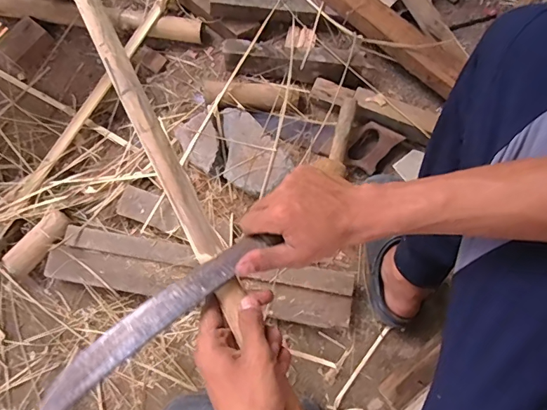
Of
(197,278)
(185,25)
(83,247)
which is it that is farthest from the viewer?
(185,25)

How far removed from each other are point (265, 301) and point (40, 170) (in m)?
0.640

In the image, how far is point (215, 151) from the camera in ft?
2.579

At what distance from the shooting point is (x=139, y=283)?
77.0cm

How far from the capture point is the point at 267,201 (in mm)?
408

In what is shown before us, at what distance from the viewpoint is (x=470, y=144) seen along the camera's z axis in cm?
45.4

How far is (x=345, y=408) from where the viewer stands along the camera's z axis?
29.68 inches

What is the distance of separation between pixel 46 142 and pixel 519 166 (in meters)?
0.838

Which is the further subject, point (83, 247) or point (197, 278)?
point (83, 247)

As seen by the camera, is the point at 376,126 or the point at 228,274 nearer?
the point at 228,274

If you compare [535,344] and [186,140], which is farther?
[186,140]

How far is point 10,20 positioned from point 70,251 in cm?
54.5

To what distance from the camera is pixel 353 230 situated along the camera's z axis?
0.393 meters

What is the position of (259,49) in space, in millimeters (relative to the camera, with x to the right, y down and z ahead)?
(-28, -305, 834)

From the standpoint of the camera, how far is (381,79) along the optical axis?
34.99 inches

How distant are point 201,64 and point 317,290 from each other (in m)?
0.525

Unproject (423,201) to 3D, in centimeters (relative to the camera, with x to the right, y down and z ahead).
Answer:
(13.3, -0.3, 38.1)

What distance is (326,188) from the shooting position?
40.6cm

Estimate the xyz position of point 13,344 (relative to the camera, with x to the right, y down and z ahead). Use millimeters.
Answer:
(-486, 261, 788)

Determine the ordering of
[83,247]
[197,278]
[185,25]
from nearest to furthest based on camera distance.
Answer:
[197,278] < [83,247] < [185,25]

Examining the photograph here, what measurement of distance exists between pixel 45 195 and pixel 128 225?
0.556 ft

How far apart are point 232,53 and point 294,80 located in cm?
13.5

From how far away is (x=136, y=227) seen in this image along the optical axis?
0.839 m
